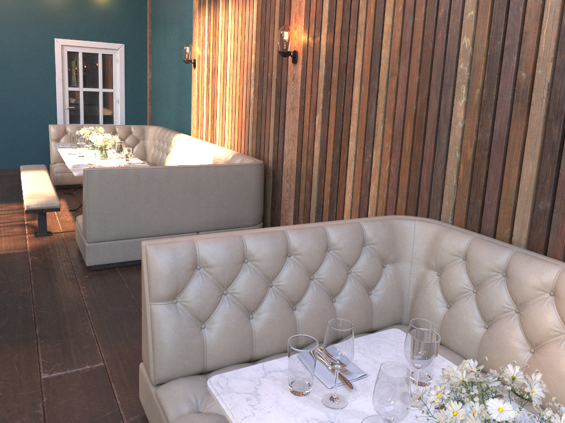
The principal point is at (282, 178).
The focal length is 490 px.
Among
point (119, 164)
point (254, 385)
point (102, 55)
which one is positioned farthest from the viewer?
point (102, 55)

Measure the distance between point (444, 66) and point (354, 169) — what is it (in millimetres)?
1069

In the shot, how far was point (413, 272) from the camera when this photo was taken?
9.07 ft

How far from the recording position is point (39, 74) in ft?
26.9

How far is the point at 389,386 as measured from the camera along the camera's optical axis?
3.74ft

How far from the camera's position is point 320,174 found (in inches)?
160

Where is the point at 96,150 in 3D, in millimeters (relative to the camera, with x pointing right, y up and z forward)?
(-1907, 287, 5000)

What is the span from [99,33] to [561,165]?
26.6 feet

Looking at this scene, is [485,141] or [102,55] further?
[102,55]

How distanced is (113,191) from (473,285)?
9.30ft

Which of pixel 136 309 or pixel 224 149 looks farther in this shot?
pixel 224 149

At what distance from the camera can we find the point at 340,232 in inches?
103

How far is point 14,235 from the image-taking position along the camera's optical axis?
4.84 meters

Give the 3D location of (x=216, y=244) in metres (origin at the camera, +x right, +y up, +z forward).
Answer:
(-0.31, -0.31, 2.27)

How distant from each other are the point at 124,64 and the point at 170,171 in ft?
17.7

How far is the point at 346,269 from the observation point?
2596 mm

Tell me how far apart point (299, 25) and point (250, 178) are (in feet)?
4.75

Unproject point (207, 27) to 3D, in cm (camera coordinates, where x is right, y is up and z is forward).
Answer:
(-96, 193, 620)

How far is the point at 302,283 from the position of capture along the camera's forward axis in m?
2.44

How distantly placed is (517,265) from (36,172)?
562 centimetres

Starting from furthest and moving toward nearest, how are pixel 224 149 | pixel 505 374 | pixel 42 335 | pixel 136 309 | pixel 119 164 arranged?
pixel 224 149, pixel 119 164, pixel 136 309, pixel 42 335, pixel 505 374

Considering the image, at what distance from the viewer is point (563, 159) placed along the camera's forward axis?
226 centimetres

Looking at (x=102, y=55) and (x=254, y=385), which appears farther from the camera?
(x=102, y=55)
